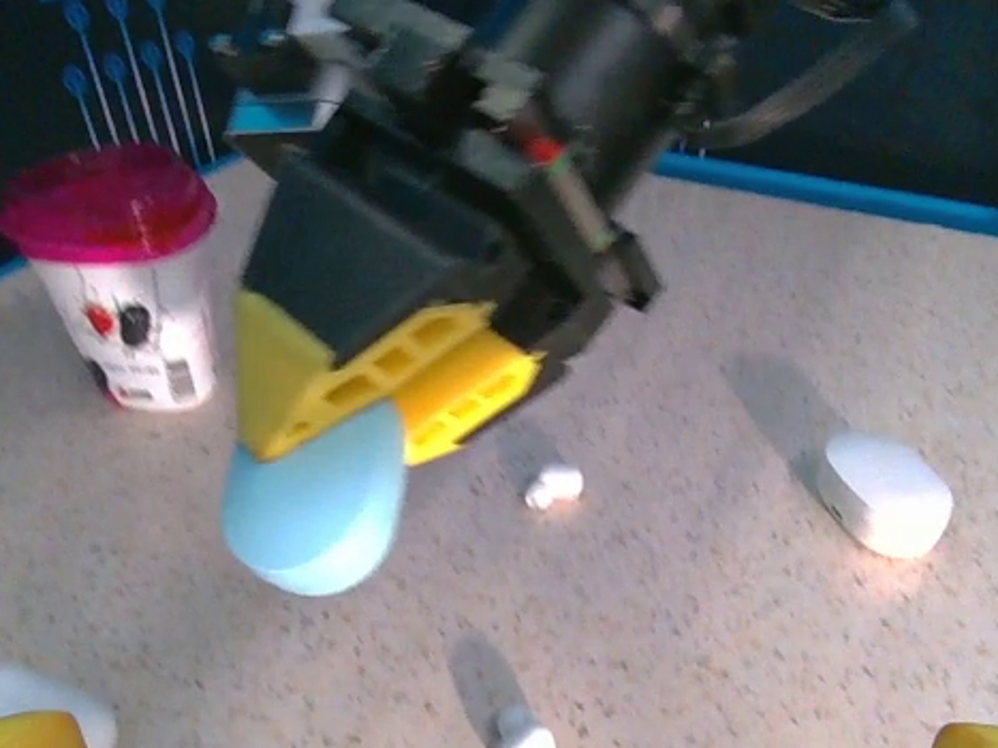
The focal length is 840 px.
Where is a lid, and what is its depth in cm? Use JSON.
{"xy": [114, 206], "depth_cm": 36.3}
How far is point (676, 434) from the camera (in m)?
0.408
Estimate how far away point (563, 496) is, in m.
0.369
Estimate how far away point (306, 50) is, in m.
0.231
